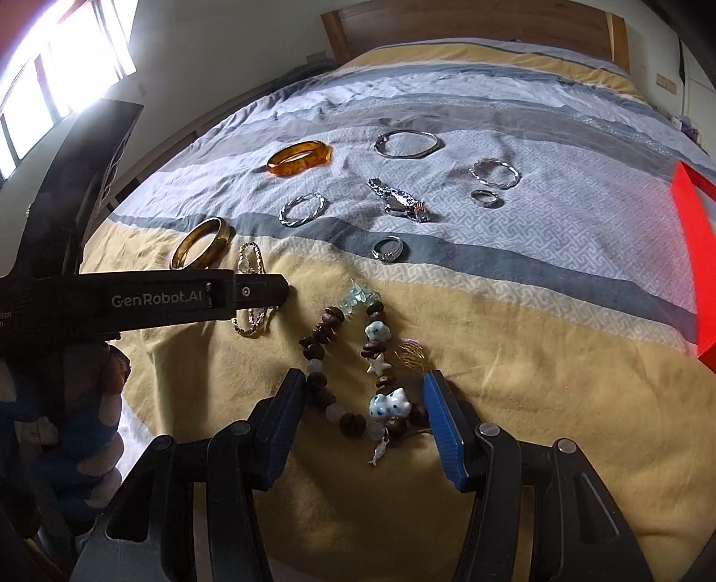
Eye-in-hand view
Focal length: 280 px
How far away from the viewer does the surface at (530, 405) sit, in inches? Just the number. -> 3.6
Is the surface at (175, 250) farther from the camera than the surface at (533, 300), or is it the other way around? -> surface at (175, 250)
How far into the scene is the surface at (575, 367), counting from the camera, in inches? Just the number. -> 3.6
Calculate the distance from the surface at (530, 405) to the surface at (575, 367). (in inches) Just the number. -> 1.1
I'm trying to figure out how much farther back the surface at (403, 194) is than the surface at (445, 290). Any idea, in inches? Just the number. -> 2.5
